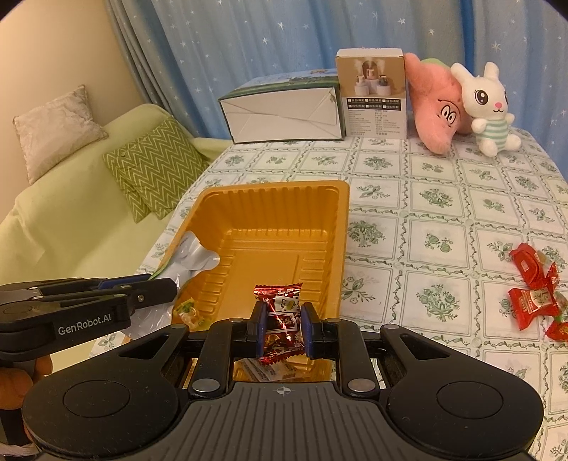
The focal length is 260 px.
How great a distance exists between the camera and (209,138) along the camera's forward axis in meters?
1.197

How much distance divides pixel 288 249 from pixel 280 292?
0.212 metres

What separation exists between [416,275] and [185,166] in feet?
3.732

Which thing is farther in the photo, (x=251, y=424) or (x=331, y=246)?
(x=331, y=246)

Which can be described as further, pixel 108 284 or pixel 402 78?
pixel 402 78

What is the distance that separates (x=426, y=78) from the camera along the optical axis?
0.386 meters

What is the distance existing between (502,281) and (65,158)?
1511 mm

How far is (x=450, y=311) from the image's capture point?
0.802 ft

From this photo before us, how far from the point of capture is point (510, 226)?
11.12 inches

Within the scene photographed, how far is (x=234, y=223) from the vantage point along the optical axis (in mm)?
405

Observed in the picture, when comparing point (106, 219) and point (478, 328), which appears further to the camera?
point (106, 219)

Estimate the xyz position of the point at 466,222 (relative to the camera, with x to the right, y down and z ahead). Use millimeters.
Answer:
(260, -34, 311)

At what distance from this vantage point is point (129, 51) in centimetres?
101.0

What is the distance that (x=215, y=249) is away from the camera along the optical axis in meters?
0.386

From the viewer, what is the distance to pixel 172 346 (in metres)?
0.075

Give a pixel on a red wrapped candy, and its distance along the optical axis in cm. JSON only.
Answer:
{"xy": [280, 301], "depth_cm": 14.3}

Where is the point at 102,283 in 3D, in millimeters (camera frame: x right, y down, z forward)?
(-143, 30, 173)

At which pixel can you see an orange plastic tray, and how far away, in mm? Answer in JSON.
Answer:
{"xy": [269, 198], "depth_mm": 362}

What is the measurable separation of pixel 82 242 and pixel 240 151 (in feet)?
3.285
